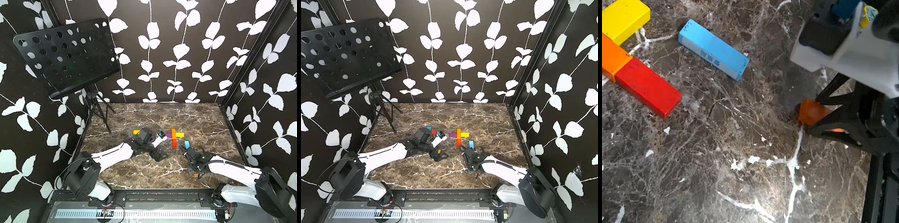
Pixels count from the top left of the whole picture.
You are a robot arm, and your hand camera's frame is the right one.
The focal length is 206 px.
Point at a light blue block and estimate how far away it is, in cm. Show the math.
Location: (713, 49)
Edges: (682, 28), (744, 71)
Size in the image = √((744 - 682)² + (71 - 28)²) = 75 px
Actual size ≈ 8.7 cm
Depth = focal length × actual size / size in the image = 206 × 8.7 / 75 = 23.9 cm
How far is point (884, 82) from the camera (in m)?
0.165
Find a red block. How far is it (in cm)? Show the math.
Location: (648, 87)
Edges: (622, 67), (675, 108)
Size in the image = √((675 - 622)² + (108 - 67)²) = 67 px
Actual size ≈ 6.3 cm
Depth = focal length × actual size / size in the image = 206 × 6.3 / 67 = 19.4 cm
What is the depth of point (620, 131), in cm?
19.9
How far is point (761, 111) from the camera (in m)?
0.262
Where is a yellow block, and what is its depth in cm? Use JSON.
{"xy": [619, 18], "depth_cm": 22.0}
